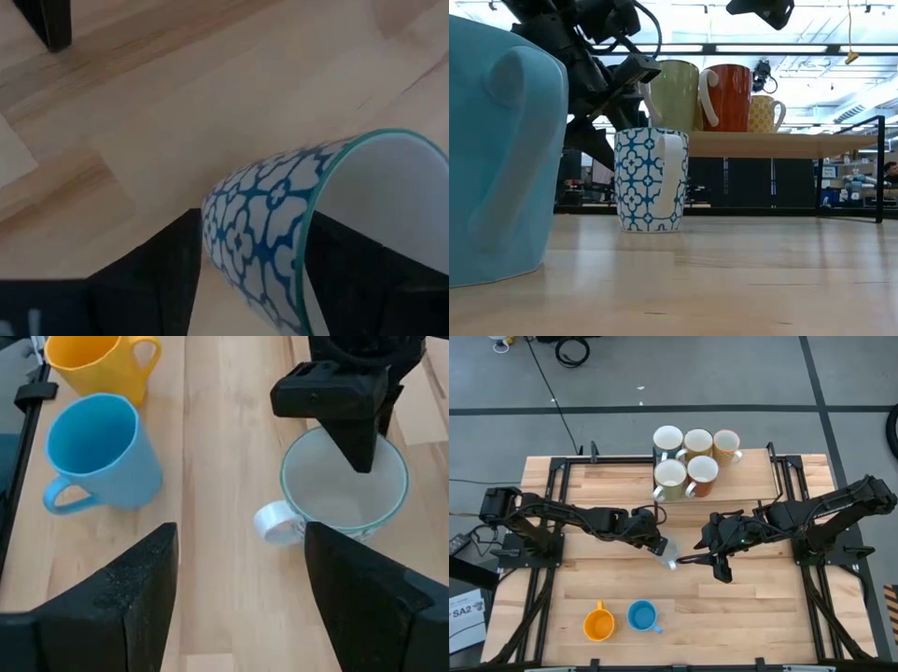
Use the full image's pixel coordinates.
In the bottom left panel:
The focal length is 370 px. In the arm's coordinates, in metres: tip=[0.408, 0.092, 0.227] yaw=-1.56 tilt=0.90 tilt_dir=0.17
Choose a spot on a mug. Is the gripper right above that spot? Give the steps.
Mug: at (346, 487)
Going straight down, the gripper lands at: (276, 632)
Offset right in the picture ≈ 0.067 m
Offset up in the picture ≈ 0.098 m
Picture right, in the arm's axes = (cos(yaw), sin(yaw)) = (cos(-1.56), sin(-1.56)) = (0.011, -1.000)
Picture up, in the arm's axes = (-sin(yaw), cos(yaw)) = (1.000, 0.011)
Move = offset right * picture right + offset up * picture up = 0.067 * (0.011, -1.000) + 0.098 * (1.000, 0.011) = (0.099, -0.066) m
Goal = tip + move = (0.408, 0.092) + (0.099, -0.066) = (0.507, 0.026) m
Length of the move = sqrt(0.099^2 + (-0.066)^2) = 0.119 m
Lined up (within 0.02 m)? 0.119 >= 0.02, so no
